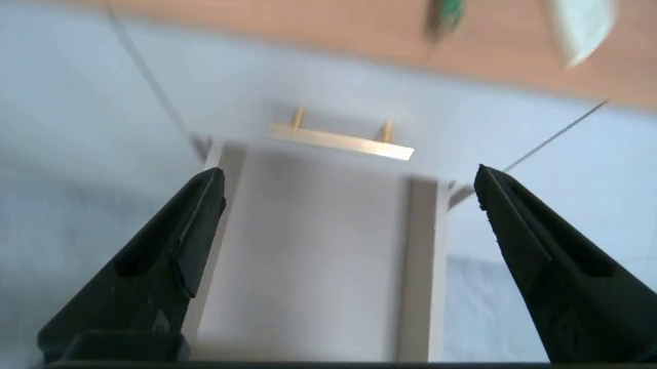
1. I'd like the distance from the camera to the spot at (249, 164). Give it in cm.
62.1 cm.
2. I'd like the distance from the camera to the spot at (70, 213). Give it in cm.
92.6 cm.
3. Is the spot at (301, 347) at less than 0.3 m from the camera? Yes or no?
No.
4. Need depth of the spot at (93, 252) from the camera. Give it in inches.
35.4 in.
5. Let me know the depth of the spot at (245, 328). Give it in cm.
56.0 cm.
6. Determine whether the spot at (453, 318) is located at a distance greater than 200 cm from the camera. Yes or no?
No.
